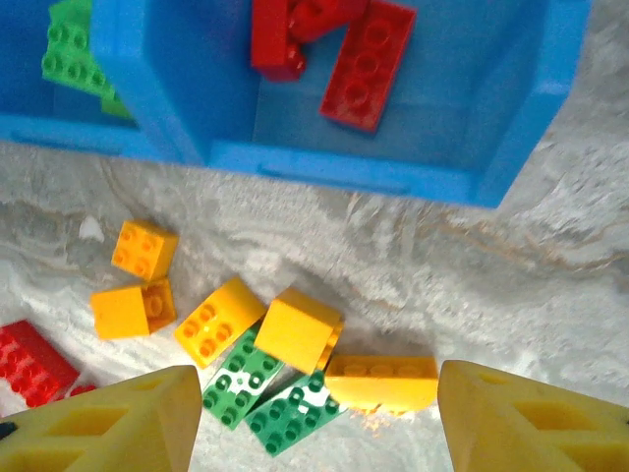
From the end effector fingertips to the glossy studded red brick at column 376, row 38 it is 18.0 cm.
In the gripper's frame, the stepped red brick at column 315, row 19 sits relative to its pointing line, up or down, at 9.0 cm up.
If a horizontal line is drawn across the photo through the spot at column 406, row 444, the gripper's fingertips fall above it.
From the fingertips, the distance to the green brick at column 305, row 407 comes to 15.7 cm.
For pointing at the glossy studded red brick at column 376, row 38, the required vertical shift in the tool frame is up.
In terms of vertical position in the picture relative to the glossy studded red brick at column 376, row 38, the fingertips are further down.
